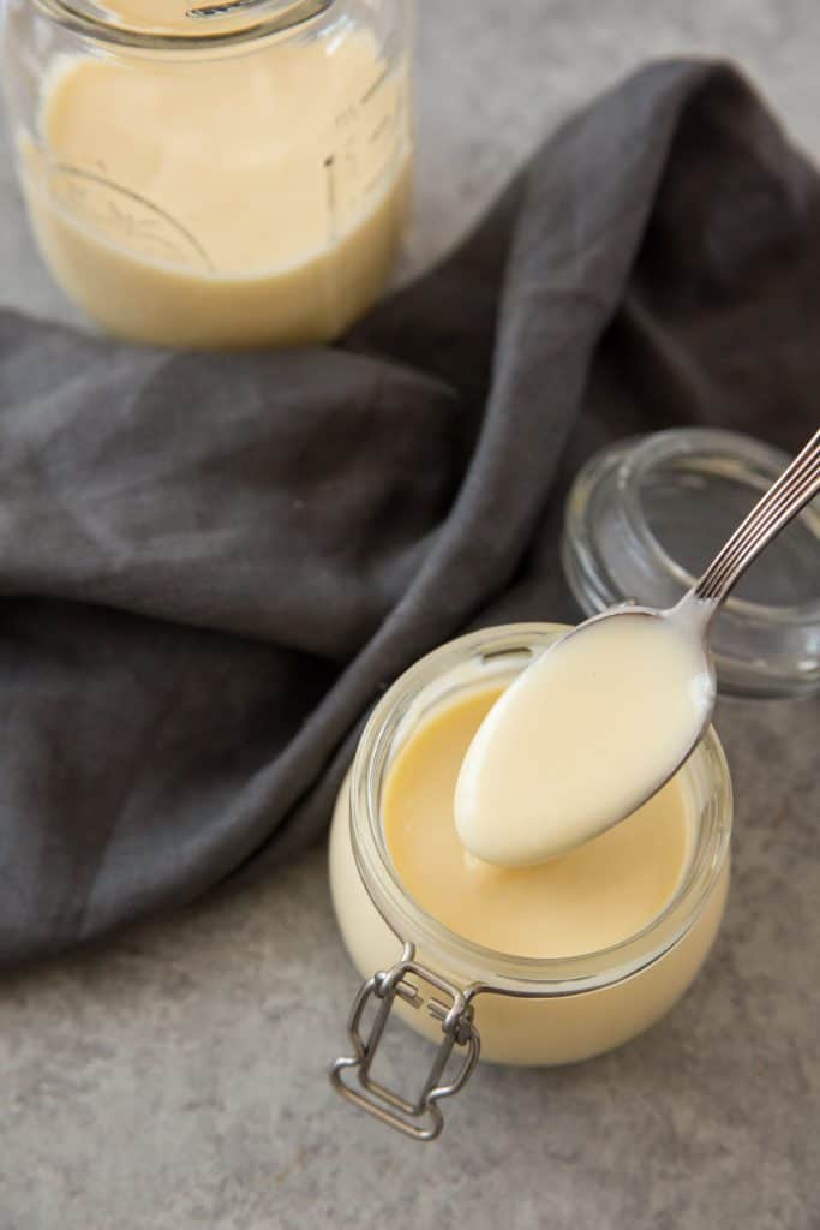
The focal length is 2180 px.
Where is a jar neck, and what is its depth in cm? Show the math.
Position in the image: (454, 949)
Endpoints: (372, 712), (668, 949)
Size in pixels = √((668 − 372)² + (949 − 712)²) = 379 px
True size ≈ 7.4 cm
Depth = focal length × true size ÷ size in pixels = 2180 × 7.4 ÷ 379 = 42.6 cm
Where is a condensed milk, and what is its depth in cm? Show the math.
Position in the image: (521, 920)
Endpoints: (359, 747), (676, 997)
Size in pixels = √((676 − 359)² + (997 − 747)²) = 404 px
True size ≈ 8.1 cm
Depth = focal length × true size ÷ size in pixels = 2180 × 8.1 ÷ 404 = 43.7 cm
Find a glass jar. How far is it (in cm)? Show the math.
Position in the image: (470, 971)
Endpoints: (437, 1133), (496, 627)
Size in pixels = √((496 − 437)² + (1133 − 627)²) = 509 px
True size ≈ 10.1 cm
Depth = focal length × true size ÷ size in pixels = 2180 × 10.1 ÷ 509 = 43.3 cm
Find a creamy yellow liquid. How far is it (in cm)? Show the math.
Position in the image: (223, 191)
Endpoints: (33, 209), (408, 172)
Size in pixels = √((408 − 33)² + (209 − 172)²) = 377 px
True size ≈ 8.7 cm
Depth = focal length × true size ÷ size in pixels = 2180 × 8.7 ÷ 377 = 50.3 cm
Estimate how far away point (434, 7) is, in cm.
63.5
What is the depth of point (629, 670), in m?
0.433
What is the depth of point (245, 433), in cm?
50.1
